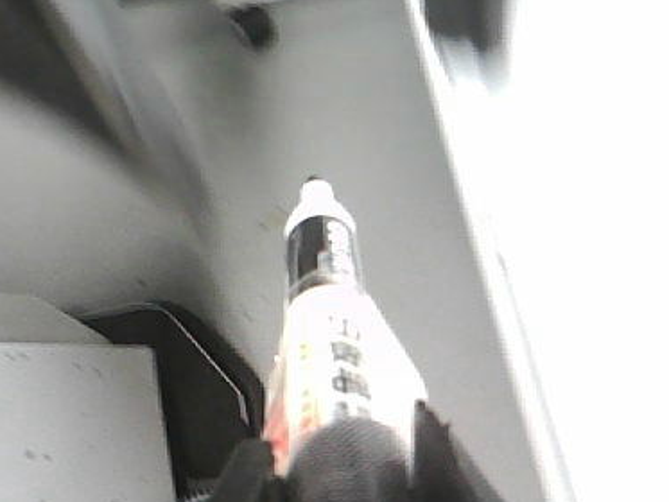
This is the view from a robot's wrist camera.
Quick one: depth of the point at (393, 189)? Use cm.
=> 116.8
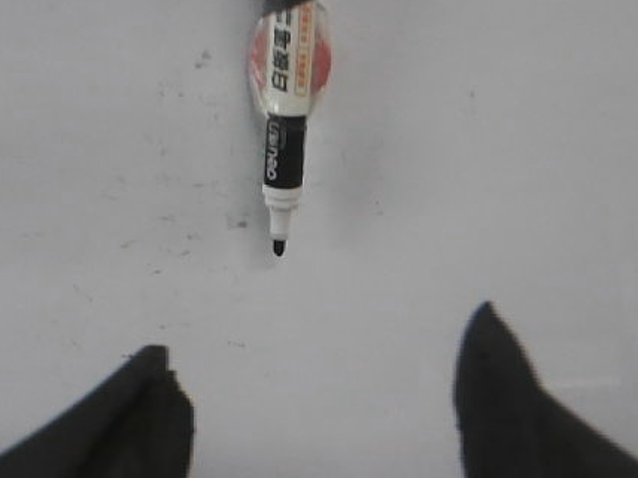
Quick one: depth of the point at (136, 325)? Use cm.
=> 32.2
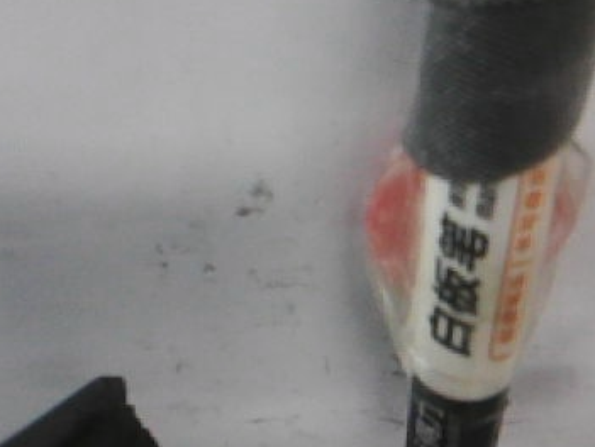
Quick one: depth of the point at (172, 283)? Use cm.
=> 14.9
